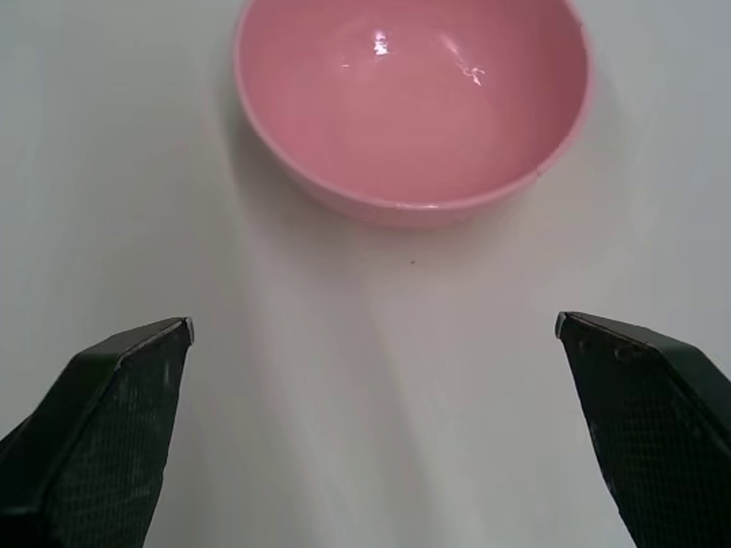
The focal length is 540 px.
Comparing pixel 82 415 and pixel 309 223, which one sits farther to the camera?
pixel 309 223

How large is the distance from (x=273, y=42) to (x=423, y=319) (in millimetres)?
129

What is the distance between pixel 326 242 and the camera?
23.0 centimetres

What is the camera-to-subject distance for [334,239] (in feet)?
0.76

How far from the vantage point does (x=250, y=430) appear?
0.20 meters

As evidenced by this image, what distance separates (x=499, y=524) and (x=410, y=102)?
0.18 metres

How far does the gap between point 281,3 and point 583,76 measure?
0.12 meters

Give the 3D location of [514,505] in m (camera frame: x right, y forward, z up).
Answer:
(0.054, 0.193, -0.084)

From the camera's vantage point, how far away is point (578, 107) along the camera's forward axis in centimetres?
19.8

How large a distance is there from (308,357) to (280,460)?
0.133 ft

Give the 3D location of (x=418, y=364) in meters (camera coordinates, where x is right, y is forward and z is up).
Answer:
(0.021, 0.214, -0.036)

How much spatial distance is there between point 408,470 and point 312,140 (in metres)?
0.14

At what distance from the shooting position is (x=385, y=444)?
20.4 centimetres

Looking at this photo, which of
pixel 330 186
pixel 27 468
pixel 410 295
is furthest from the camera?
pixel 410 295

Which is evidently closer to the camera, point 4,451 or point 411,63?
point 4,451

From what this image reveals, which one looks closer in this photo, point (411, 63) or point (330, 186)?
point (330, 186)

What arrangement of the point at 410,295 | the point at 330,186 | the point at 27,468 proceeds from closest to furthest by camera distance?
the point at 27,468
the point at 330,186
the point at 410,295

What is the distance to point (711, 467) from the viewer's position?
6.2cm

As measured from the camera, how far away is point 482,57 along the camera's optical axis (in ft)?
0.81

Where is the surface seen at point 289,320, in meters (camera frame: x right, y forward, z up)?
(-0.031, 0.217, -0.019)

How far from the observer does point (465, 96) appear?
0.827ft

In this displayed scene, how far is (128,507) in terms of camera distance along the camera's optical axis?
0.07 metres
